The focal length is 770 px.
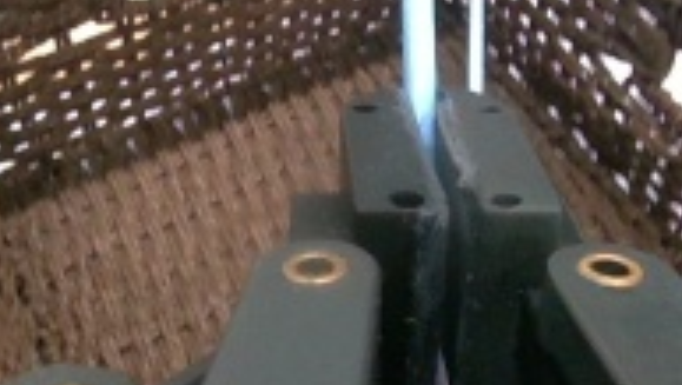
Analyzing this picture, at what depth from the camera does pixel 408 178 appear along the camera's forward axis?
94mm

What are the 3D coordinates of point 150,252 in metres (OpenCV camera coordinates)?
(-0.080, 0.026, 0.325)

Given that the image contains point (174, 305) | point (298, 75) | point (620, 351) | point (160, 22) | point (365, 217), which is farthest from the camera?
point (298, 75)

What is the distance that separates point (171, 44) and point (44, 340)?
0.141 metres

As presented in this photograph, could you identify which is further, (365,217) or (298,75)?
(298,75)

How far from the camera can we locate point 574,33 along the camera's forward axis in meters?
0.328

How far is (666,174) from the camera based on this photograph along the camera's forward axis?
30.5 centimetres

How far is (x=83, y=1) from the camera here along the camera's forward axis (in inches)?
12.43

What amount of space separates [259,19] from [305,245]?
0.301 metres

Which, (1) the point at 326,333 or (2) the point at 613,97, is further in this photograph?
(2) the point at 613,97

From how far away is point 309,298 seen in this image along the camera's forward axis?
7.4 cm

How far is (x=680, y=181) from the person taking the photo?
300 mm

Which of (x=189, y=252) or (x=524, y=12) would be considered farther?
(x=524, y=12)

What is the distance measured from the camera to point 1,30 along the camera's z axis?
305 millimetres

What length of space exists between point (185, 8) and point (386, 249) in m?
0.281

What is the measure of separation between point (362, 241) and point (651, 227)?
0.271 meters

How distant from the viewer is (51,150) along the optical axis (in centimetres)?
35.1

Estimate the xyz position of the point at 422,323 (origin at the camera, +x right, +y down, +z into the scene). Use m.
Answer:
(0.010, 0.015, 0.089)

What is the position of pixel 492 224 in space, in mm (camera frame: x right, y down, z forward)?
(17, 4, 85)

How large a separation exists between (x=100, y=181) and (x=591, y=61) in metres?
0.223

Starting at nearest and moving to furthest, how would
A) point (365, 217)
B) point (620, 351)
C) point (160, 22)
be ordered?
point (620, 351) < point (365, 217) < point (160, 22)

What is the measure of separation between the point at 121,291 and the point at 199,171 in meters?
0.070

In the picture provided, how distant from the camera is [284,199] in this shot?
13.46 inches
